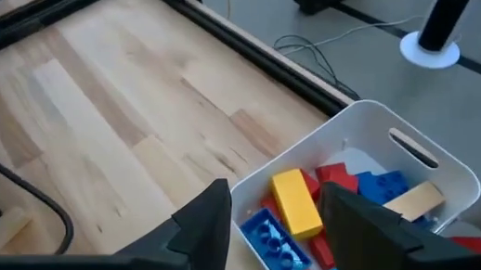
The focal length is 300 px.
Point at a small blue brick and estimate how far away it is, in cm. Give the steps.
Pixel: (286, 260)
Edges: (262, 258), (289, 235)
Size in the image = √((289 − 262)² + (258 − 235)²) = 35 px
Physical size ≈ 3.1 cm
Depth = focal length × physical size / size in the image = 300 × 3.1 / 35 = 26.6 cm
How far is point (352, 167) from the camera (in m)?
0.36
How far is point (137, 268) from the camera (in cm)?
3.9
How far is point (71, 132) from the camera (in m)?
0.43
